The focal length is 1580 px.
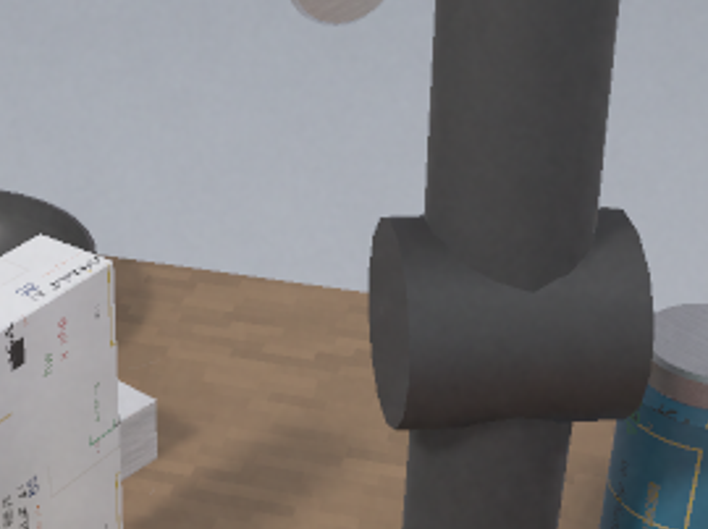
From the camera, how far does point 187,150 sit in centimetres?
291.9

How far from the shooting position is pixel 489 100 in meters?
0.523

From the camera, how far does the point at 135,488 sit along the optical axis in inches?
30.53

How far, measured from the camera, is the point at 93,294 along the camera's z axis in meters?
0.611

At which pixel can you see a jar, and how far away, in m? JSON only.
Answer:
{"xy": [693, 488], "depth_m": 0.635}

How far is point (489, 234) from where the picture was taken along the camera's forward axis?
1.774ft

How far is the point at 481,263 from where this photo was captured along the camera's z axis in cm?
54.6

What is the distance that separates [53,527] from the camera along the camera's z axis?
0.636m
